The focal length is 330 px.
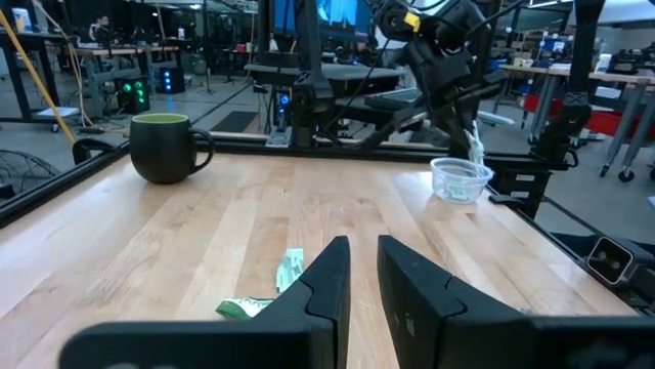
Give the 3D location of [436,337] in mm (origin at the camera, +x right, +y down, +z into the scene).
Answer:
(20, 28, 61)

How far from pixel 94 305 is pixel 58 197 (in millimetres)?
273

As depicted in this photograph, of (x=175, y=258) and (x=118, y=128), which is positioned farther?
(x=118, y=128)

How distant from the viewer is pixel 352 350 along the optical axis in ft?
0.924

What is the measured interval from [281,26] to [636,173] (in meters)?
3.765

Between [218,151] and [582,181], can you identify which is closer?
[218,151]

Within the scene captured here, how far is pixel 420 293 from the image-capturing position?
2.67 inches

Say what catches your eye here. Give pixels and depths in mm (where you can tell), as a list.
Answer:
- round bin (461,179): 565 mm
- sachet (290,272)

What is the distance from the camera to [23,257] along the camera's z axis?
35.6 cm

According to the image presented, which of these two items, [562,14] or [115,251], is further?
[562,14]

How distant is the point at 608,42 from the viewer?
3404 millimetres

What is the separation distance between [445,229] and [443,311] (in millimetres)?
455

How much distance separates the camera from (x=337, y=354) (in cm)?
6.1

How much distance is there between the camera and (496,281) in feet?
1.252

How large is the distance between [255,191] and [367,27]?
1147mm

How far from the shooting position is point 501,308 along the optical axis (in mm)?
61

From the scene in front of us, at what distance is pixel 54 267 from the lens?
0.346 meters

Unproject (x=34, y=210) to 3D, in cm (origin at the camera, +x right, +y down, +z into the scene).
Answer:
(-40.2, 3.1, 44.5)
